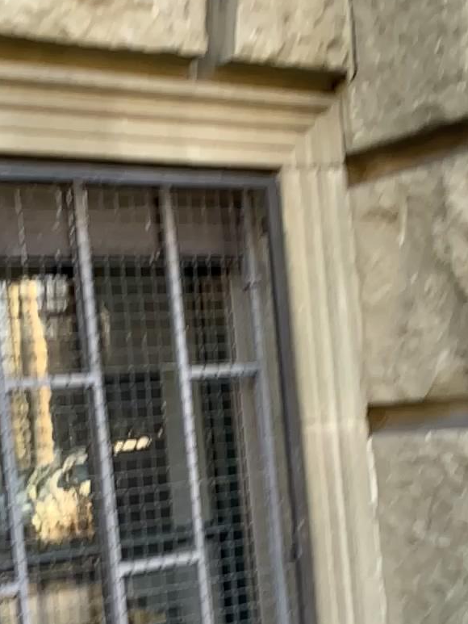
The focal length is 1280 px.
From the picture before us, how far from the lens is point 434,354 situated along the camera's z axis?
244 cm

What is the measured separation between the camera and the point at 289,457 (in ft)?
8.58

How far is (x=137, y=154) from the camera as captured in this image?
2.40 m

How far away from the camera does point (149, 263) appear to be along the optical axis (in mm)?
2564

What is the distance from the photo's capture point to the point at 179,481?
247 centimetres

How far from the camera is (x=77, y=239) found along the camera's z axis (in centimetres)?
243

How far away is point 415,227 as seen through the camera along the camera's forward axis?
2471 millimetres
